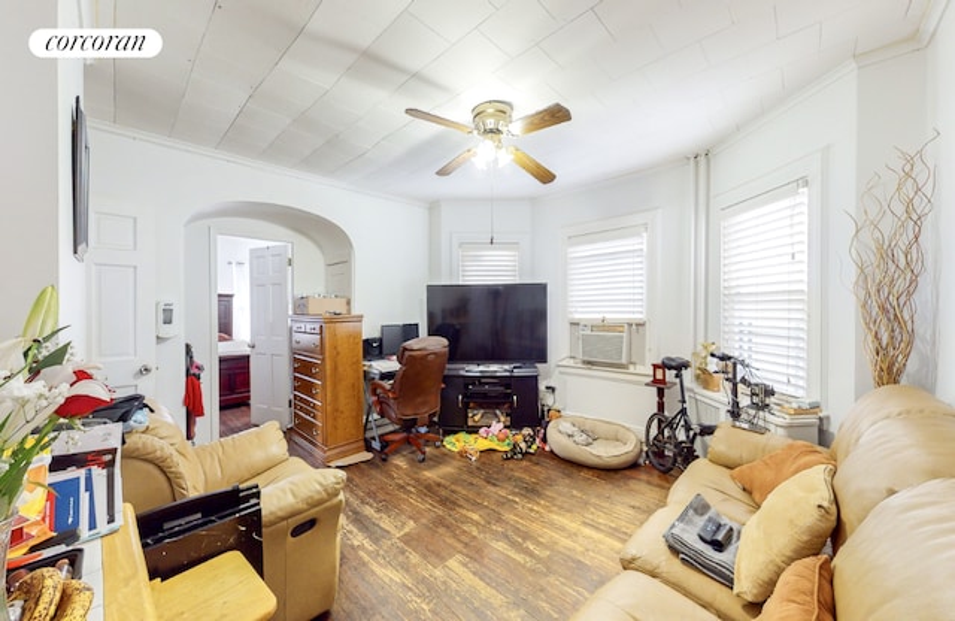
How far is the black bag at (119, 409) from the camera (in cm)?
145.1
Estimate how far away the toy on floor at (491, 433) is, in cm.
364.1
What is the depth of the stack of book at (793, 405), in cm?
216.8
